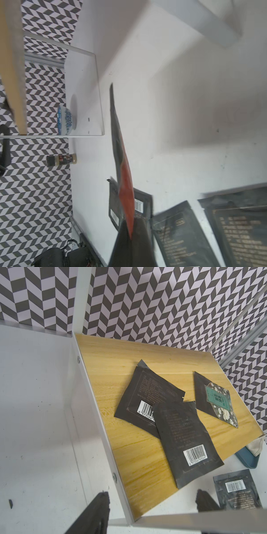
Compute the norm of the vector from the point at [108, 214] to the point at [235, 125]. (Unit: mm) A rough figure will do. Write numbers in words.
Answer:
two hundred ninety-one millimetres
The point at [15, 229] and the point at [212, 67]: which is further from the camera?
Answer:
the point at [15, 229]
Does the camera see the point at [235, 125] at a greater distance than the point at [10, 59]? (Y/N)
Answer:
Y
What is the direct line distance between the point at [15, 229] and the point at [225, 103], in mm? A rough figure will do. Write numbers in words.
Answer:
eight hundred twelve millimetres
